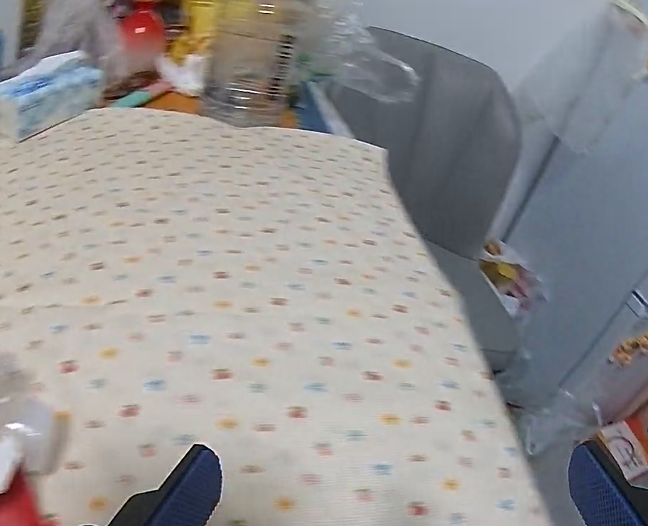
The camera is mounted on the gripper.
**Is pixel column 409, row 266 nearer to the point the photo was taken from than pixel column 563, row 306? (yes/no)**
Yes.

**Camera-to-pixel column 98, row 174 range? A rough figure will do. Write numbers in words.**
Thirty-seven centimetres.

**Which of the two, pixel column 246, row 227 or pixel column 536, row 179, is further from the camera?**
Pixel column 536, row 179.

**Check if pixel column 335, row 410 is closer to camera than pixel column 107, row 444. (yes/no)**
No.

